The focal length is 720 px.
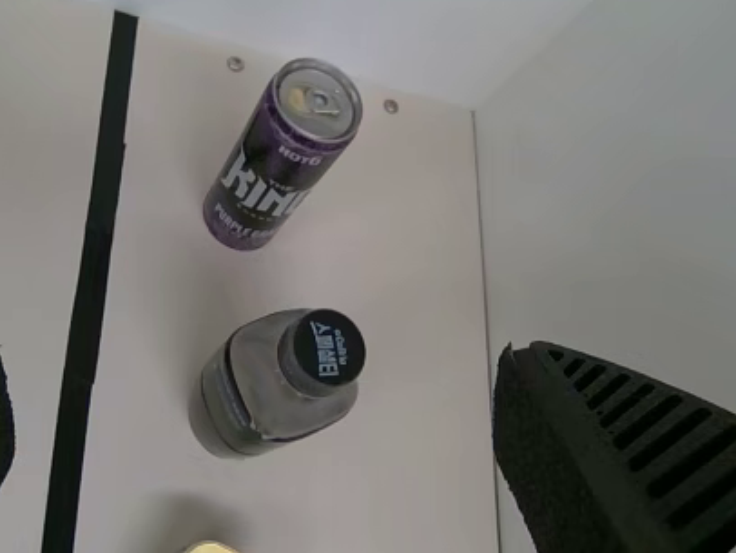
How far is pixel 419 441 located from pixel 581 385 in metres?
0.44

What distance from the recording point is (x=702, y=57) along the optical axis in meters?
0.45

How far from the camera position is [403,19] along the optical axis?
0.57 meters

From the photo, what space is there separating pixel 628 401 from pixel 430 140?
56.3cm

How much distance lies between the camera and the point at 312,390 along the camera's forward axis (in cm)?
33.3

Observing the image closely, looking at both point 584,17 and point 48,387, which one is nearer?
point 48,387

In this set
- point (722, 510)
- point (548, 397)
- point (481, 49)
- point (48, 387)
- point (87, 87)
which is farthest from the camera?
point (481, 49)

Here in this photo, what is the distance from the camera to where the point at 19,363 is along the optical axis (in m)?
0.42

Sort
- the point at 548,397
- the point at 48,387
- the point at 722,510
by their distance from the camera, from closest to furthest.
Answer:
the point at 722,510, the point at 548,397, the point at 48,387

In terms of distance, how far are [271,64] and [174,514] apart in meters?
0.36

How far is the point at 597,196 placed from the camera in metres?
0.51

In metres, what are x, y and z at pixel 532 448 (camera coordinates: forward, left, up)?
(0.101, -0.023, -0.024)

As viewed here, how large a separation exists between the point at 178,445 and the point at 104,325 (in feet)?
0.30

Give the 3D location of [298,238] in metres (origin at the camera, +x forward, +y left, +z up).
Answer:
(0.544, 0.054, 0.029)

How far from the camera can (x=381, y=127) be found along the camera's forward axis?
0.62m

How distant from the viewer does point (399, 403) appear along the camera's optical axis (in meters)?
0.53

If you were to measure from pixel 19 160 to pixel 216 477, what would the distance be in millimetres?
251

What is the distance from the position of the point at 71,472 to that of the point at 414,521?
238mm

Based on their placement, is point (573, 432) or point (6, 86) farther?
point (6, 86)

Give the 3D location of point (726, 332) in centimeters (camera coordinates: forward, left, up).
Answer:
(40.2, -19.4, -3.1)

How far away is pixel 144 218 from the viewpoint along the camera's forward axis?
0.49 m

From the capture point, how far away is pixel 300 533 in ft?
1.52

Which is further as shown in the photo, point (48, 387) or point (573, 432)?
point (48, 387)
